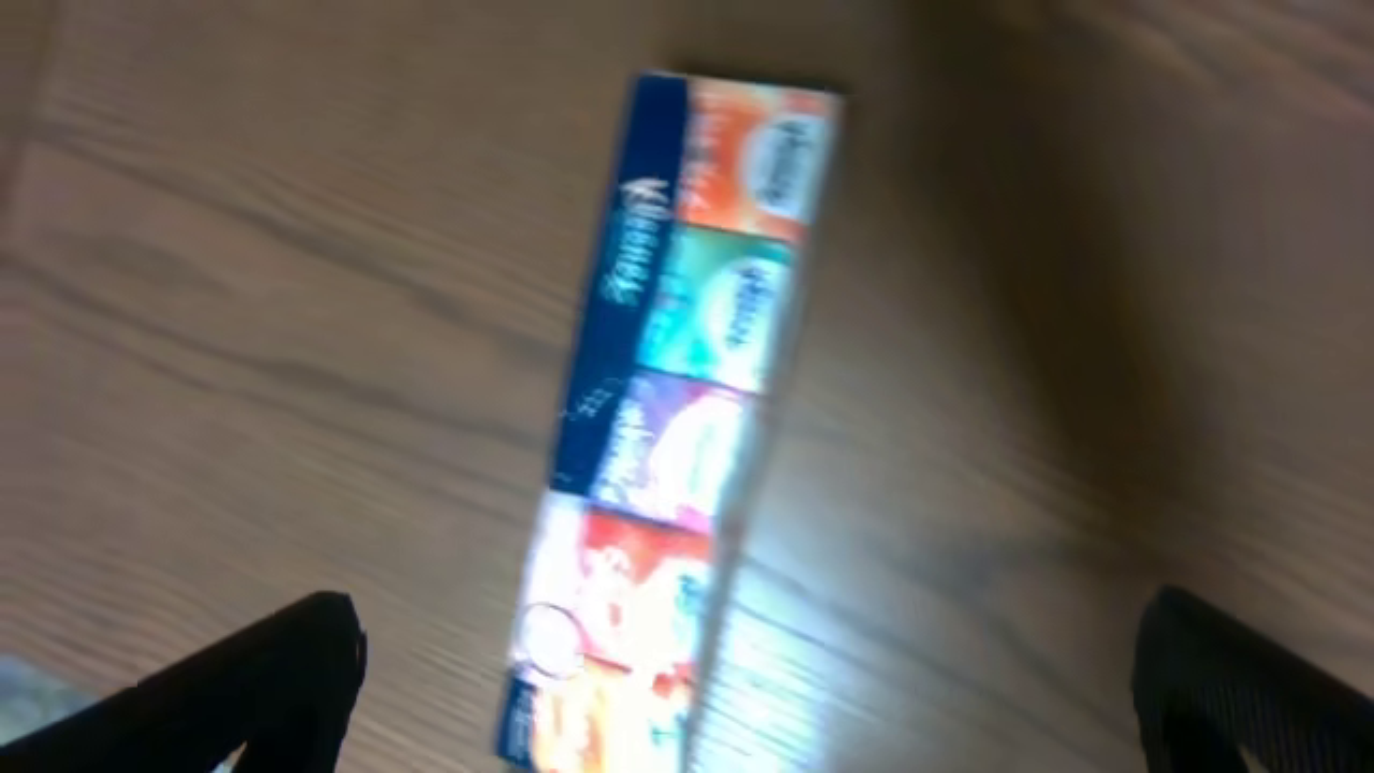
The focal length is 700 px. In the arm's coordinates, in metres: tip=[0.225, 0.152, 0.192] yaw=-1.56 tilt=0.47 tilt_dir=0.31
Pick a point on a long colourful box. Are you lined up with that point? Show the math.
Long colourful box: pixel (690, 310)
Where the gripper would land: (758, 466)
Offset right in the picture ~ -0.022 m
Offset up in the picture ~ 0.058 m
Picture right, in the arm's axes = (cos(yaw), sin(yaw)) = (cos(-1.56), sin(-1.56)) = (0.011, -1.000)
Picture up, in the arm's axes = (-sin(yaw), cos(yaw)) = (1.000, 0.011)
Move = offset right * picture right + offset up * picture up = -0.022 * (0.011, -1.000) + 0.058 * (1.000, 0.011) = (0.058, 0.023) m
Target = tip + move = (0.225, 0.152) + (0.058, 0.023) = (0.283, 0.175) m
Distance to move = sqrt(0.058**2 + 0.023**2) = 0.062 m
Lined up (within 0.02 m)? 0.062 >= 0.02, so no
